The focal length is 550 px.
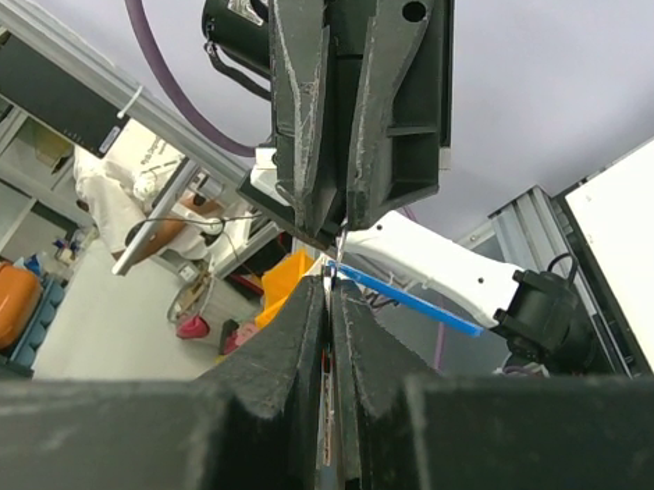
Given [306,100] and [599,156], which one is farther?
[599,156]

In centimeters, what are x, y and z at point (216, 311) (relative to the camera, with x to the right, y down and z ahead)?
(-56.7, 33.8, 285.0)

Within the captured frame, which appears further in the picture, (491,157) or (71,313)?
(71,313)

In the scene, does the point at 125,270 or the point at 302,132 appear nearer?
the point at 302,132

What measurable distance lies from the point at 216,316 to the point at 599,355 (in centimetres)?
241.3

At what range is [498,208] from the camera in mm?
879

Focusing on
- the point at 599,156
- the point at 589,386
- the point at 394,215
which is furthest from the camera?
the point at 599,156

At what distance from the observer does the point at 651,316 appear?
606mm

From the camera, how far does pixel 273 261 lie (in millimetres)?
1587

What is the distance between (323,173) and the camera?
0.550 feet

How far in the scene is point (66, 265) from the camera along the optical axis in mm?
2819

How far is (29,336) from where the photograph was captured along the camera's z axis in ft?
7.665

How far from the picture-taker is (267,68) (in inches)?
11.50

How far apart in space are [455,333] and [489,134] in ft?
0.975

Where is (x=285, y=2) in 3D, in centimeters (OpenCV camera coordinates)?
(-1.4, -8.3, 18.3)

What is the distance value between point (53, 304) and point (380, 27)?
268.4cm

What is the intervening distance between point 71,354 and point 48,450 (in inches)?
105.14

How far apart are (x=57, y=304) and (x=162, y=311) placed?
0.523 meters

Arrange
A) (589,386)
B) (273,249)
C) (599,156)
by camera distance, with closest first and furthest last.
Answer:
(589,386) → (599,156) → (273,249)

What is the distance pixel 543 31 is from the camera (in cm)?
67.4

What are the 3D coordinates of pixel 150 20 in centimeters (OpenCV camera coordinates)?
(-21.9, -28.0, 67.1)

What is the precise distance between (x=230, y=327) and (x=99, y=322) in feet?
2.076

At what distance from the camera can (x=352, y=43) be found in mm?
192
